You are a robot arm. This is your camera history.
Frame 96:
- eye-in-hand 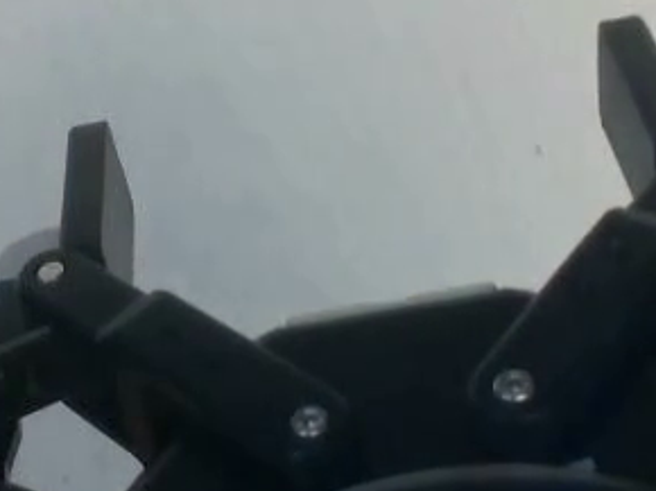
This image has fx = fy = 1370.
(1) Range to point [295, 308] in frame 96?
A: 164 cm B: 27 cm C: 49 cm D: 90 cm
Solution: C: 49 cm
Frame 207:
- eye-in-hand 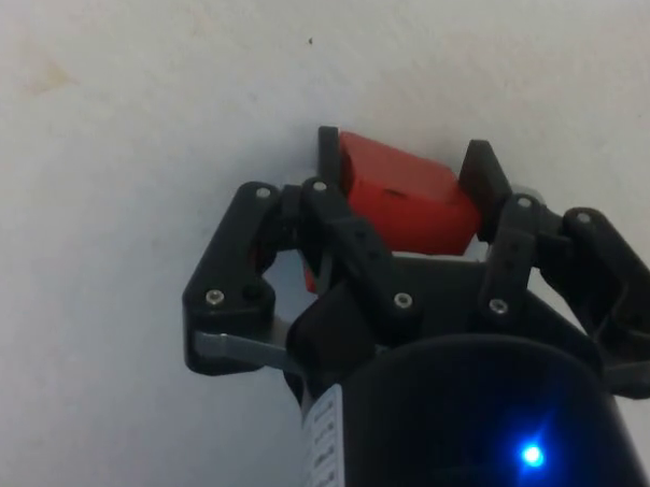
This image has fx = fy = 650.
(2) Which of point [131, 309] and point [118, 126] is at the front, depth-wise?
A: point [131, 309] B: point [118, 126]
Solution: B: point [118, 126]
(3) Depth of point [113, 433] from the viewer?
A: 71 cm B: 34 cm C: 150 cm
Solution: B: 34 cm
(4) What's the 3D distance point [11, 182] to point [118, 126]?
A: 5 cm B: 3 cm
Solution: A: 5 cm
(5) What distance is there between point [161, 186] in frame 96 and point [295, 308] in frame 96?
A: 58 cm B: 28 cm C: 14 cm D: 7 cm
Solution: D: 7 cm
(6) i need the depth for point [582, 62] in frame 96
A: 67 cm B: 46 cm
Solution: B: 46 cm
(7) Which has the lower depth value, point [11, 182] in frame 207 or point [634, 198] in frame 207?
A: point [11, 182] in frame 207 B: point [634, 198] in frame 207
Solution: A: point [11, 182] in frame 207
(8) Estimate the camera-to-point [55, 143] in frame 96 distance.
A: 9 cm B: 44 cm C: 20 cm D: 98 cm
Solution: B: 44 cm
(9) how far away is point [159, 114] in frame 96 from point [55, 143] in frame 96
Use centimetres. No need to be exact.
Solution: 4 cm
